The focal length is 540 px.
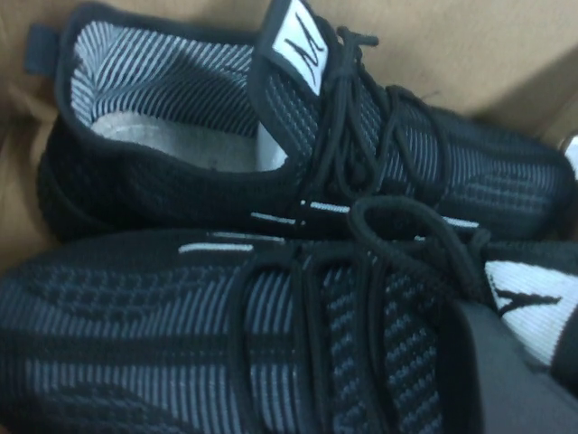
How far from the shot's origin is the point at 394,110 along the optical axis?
26.8 cm

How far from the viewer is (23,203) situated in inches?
10.88

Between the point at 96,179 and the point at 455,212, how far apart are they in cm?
17.2

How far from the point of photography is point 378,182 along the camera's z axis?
25.4 cm

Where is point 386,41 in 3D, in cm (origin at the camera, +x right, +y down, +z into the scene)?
(5.1, -9.2, 27.7)

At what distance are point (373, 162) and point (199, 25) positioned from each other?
0.357ft

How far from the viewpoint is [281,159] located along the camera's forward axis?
23.7cm

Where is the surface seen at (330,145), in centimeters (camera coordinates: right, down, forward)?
(2.0, -3.5, 24.3)

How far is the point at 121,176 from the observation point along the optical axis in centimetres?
23.2

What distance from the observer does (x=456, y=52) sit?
11.02 inches

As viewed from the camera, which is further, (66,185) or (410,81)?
(410,81)

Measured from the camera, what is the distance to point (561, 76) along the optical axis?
291 mm

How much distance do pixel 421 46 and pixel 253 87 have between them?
10.1 cm

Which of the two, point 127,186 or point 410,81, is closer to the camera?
point 127,186

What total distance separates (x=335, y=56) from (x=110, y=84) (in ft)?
0.34

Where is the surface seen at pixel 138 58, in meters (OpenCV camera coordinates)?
(-0.067, -0.076, 0.251)

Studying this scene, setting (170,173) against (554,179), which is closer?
(170,173)

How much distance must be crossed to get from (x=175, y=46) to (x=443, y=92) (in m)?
0.15

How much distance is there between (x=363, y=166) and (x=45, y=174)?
14.5 centimetres

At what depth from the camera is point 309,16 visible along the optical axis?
9.71 inches

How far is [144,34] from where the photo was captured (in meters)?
0.25
